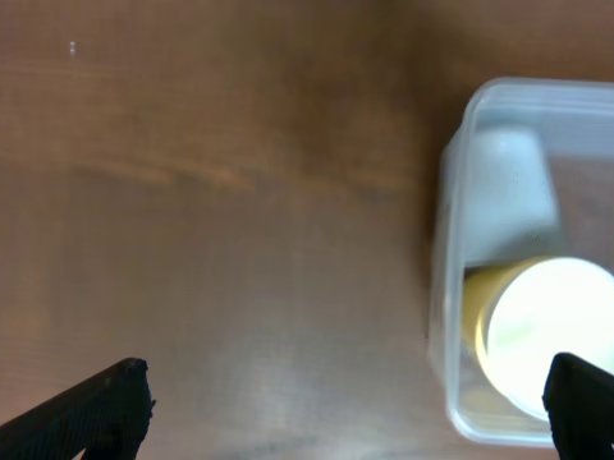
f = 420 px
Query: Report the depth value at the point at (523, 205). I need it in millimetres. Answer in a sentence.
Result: From the viewpoint of this photo, the point at (523, 205) is 231mm away.
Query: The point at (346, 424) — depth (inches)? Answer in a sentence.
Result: The range from the camera to the point at (346, 424) is 12in.
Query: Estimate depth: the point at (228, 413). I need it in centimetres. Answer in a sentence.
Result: Relative to the camera, the point at (228, 413) sits at a depth of 31cm.
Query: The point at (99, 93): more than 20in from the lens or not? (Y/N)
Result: N
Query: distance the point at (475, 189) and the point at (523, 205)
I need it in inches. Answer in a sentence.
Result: The distance from the point at (475, 189) to the point at (523, 205) is 1in.
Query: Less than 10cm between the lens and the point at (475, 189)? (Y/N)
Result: N
